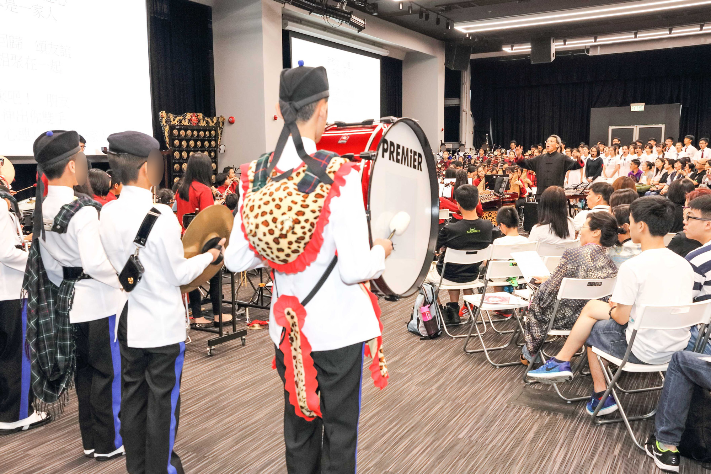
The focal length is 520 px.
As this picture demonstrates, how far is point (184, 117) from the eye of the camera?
8703 mm

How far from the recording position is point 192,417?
296 cm

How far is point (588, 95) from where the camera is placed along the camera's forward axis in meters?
17.9

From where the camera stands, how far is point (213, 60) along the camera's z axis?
31.8ft

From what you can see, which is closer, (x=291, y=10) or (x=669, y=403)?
(x=669, y=403)

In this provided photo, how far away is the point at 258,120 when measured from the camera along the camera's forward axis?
367 inches

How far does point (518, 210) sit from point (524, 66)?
407 inches

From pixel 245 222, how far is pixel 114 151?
0.77m

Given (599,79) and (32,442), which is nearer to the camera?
(32,442)

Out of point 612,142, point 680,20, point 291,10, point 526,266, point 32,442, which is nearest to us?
point 32,442

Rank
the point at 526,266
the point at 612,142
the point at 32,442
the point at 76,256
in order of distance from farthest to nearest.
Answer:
the point at 612,142, the point at 526,266, the point at 32,442, the point at 76,256

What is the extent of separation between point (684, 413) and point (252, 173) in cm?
226

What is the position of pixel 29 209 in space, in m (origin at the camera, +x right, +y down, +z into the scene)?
(-2.59, -0.22, 4.14)

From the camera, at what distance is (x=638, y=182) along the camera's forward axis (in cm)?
1016

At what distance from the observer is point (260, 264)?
1.69 metres

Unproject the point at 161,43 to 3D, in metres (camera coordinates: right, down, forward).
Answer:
(-3.28, -3.27, 8.80)

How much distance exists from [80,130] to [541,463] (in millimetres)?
6485

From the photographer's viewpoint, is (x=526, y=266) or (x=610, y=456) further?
(x=526, y=266)

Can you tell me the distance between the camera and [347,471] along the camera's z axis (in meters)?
1.59

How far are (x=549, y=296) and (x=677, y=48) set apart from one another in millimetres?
16002

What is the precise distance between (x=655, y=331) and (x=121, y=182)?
255 centimetres

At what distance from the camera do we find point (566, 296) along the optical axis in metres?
3.04

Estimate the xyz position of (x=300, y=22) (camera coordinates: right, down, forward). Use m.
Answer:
(-1.10, -4.29, 10.38)
